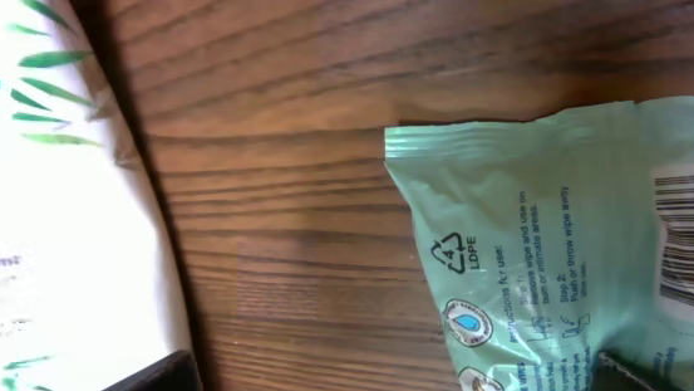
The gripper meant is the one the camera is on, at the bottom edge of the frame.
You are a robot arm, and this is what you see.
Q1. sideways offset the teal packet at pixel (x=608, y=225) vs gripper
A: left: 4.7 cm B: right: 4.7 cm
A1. B

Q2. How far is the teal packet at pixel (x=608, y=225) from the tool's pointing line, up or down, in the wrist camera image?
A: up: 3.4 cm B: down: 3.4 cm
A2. A

